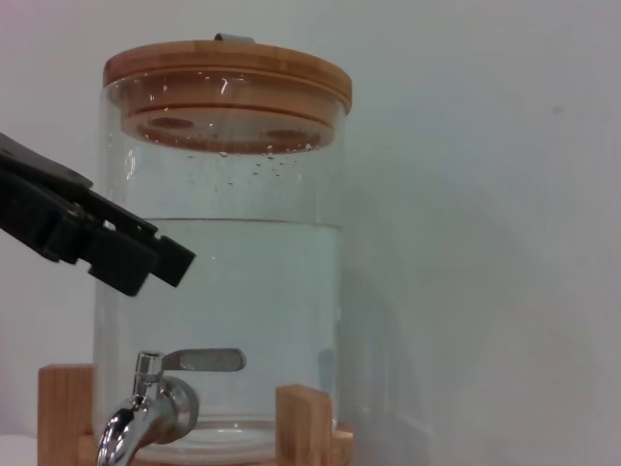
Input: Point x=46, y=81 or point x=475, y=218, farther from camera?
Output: point x=46, y=81
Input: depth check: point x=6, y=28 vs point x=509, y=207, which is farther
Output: point x=6, y=28
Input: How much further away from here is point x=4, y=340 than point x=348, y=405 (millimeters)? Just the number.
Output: 288
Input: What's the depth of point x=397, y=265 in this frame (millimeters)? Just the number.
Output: 468
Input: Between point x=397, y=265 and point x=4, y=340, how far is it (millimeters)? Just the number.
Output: 550
